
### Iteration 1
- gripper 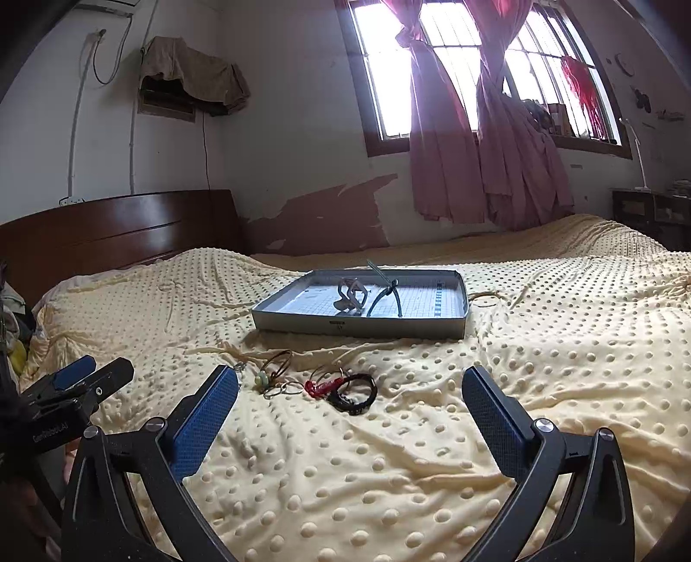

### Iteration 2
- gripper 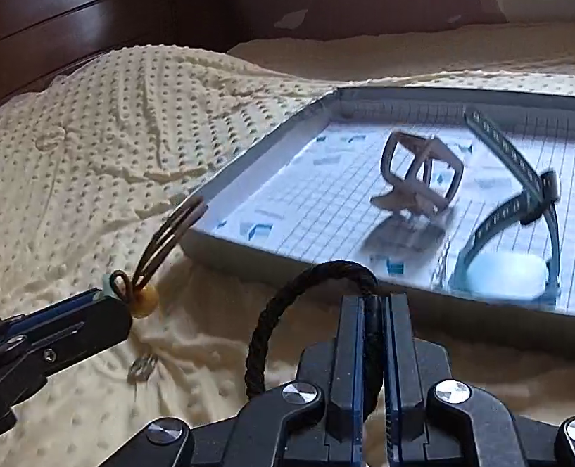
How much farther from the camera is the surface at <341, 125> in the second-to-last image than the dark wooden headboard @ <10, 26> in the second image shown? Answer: 47.2cm.
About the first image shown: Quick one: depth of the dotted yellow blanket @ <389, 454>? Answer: About 16.0cm.
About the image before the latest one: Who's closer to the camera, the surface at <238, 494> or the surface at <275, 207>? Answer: The surface at <238, 494>.
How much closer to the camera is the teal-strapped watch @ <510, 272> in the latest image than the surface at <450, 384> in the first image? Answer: 4.3cm.
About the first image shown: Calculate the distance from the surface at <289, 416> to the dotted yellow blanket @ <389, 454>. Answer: About 10.6cm.
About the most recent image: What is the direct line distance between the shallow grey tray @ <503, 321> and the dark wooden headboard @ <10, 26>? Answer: About 105.9cm.
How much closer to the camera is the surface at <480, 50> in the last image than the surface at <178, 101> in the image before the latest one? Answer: 14.1cm.
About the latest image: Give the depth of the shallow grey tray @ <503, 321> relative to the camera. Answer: About 16.6cm.
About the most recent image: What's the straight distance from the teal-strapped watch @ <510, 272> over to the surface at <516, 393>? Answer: About 6.8cm.
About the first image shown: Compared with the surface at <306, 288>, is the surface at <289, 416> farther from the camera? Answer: No.
